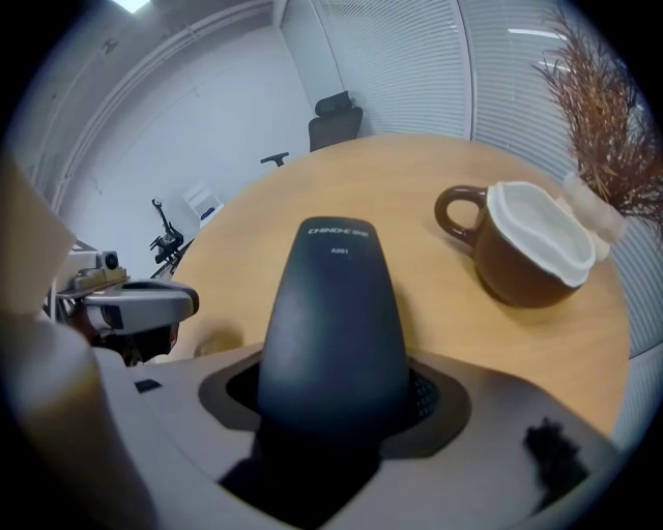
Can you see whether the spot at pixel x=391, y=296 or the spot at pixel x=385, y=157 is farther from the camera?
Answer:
the spot at pixel x=385, y=157
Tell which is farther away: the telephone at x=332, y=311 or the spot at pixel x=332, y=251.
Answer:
the spot at pixel x=332, y=251
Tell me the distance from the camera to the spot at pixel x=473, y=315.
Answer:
approx. 9.8 cm
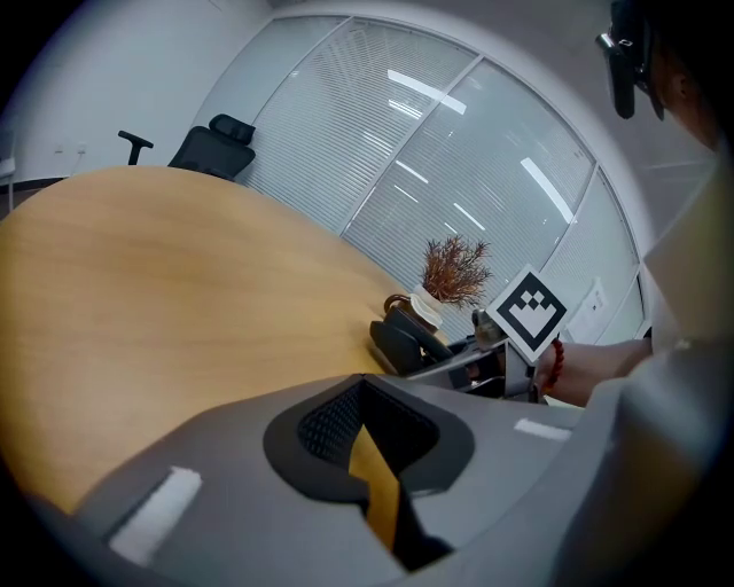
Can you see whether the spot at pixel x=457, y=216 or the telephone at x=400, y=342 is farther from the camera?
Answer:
the spot at pixel x=457, y=216
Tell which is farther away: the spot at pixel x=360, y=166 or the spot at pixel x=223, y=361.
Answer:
the spot at pixel x=360, y=166
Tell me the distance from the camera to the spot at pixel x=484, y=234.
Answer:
approx. 81.8 cm
